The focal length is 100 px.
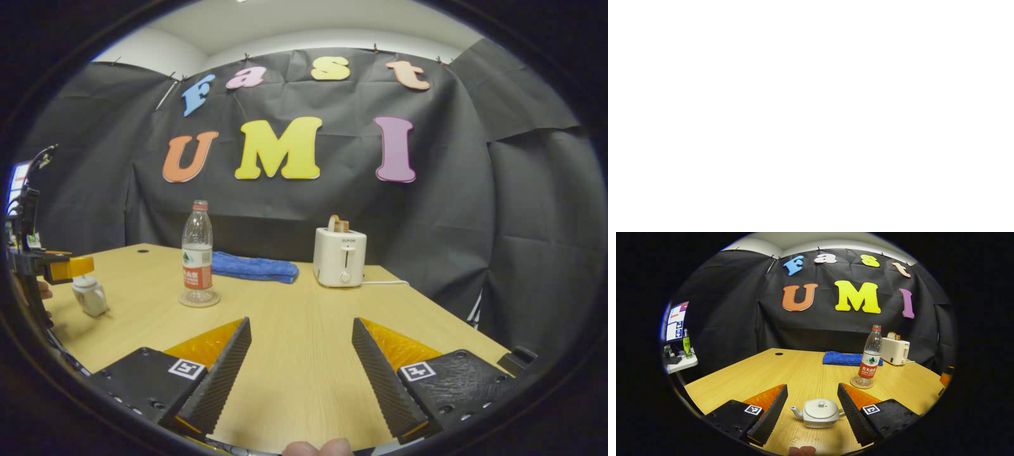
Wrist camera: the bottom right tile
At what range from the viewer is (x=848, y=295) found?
0.621 metres

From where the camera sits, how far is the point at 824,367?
17.18 inches

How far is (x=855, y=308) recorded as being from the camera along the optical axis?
624mm

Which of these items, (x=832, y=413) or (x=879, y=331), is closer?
(x=832, y=413)

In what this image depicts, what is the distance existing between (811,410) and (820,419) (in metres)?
0.021

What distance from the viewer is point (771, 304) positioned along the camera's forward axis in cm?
76.0

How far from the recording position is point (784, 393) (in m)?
0.121

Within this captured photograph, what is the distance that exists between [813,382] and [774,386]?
0.423ft

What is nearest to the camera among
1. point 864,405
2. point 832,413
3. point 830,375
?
point 864,405

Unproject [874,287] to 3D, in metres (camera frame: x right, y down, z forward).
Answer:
(0.475, -0.514, 0.549)

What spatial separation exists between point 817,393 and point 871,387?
0.179 meters

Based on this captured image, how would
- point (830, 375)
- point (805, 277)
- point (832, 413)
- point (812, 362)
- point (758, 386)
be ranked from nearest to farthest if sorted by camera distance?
point (832, 413), point (758, 386), point (830, 375), point (812, 362), point (805, 277)

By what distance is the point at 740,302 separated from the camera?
60.9 centimetres

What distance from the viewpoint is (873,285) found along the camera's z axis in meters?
0.548

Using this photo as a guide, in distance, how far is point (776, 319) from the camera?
762mm

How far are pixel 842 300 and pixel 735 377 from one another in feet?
2.632

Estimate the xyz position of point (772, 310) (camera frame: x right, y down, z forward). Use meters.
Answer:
(-0.366, -0.343, 0.763)

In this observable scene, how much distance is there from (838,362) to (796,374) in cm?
22.0

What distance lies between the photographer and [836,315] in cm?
66.0

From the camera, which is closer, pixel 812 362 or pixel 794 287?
pixel 812 362

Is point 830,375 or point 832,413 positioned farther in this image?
point 830,375

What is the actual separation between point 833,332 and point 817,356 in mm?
218

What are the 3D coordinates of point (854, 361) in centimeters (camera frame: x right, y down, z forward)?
(20.6, 9.2, 47.6)
